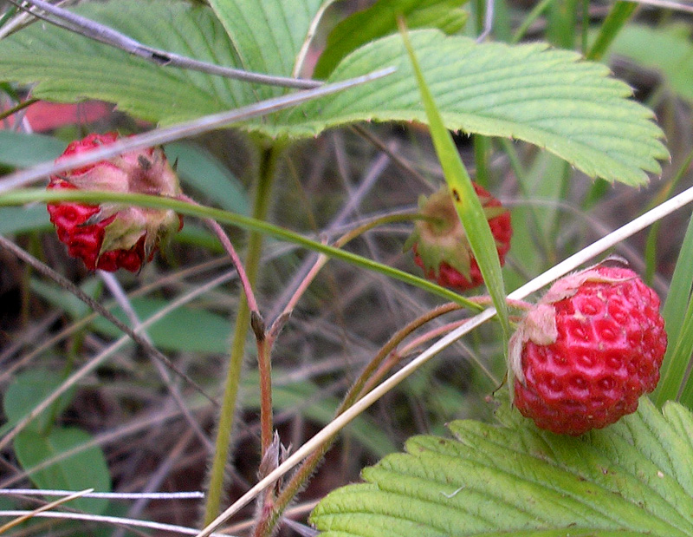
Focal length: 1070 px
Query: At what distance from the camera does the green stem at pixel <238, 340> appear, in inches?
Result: 3.7in
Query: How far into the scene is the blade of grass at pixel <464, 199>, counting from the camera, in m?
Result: 0.073m
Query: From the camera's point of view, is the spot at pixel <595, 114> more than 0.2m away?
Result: no
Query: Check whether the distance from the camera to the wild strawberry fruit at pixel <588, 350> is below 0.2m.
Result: yes
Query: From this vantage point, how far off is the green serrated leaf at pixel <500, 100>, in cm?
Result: 9.2cm
